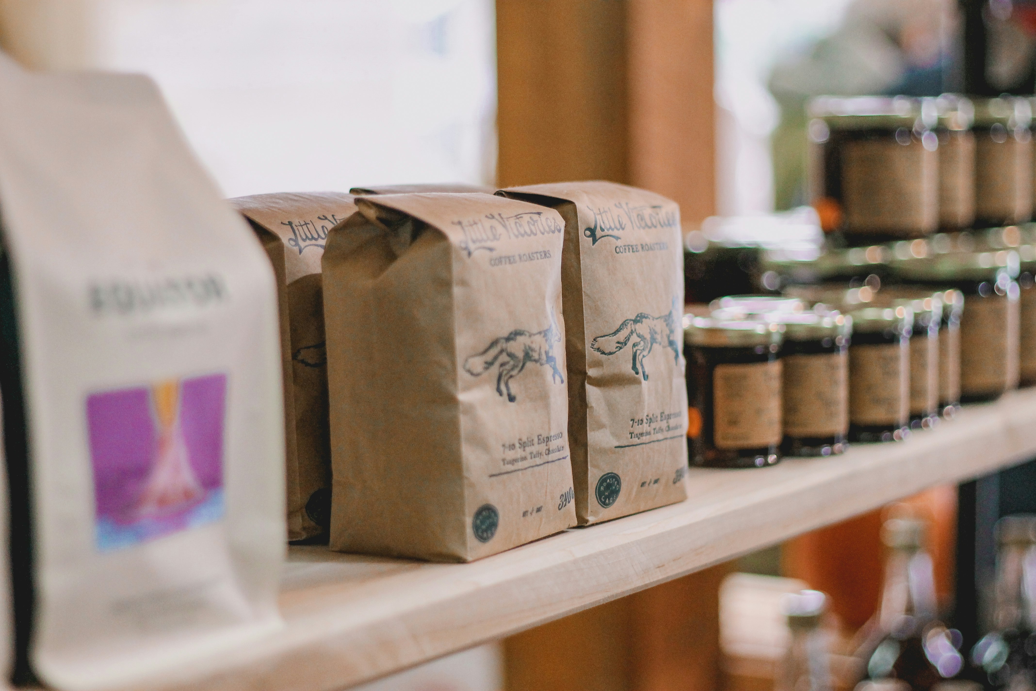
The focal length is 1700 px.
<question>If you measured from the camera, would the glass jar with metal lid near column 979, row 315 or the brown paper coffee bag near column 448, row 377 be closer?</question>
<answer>brown paper coffee bag</answer>
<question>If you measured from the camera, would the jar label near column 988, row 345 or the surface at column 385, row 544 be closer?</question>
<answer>surface at column 385, row 544</answer>
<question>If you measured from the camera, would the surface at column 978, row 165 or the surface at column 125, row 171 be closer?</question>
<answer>surface at column 125, row 171</answer>
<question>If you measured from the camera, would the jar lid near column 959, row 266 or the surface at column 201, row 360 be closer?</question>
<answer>surface at column 201, row 360</answer>
